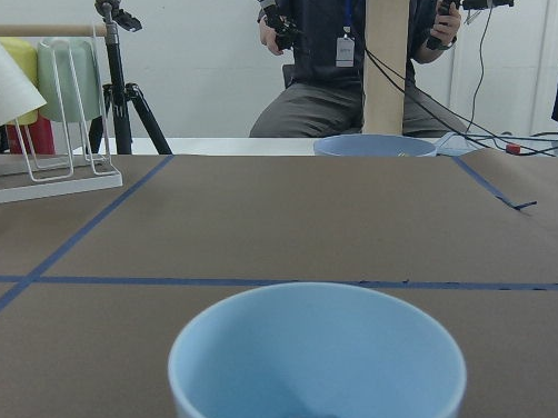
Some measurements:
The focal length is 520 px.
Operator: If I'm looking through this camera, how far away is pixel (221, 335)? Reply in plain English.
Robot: The estimated depth of pixel (221, 335) from the camera is 16.2 centimeters.
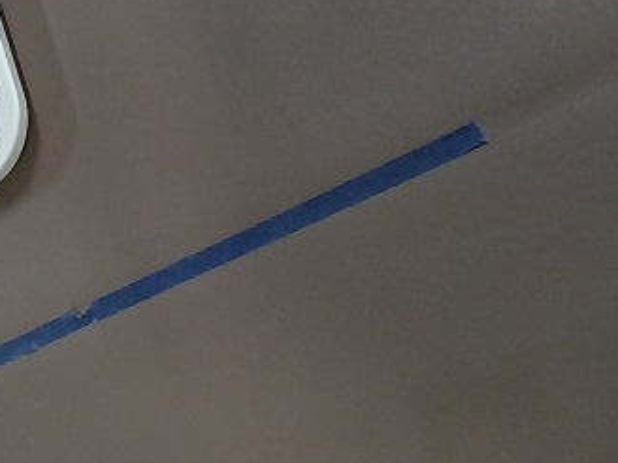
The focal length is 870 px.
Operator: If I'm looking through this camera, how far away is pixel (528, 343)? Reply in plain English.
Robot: The estimated depth of pixel (528, 343) from the camera is 31.9 centimeters.
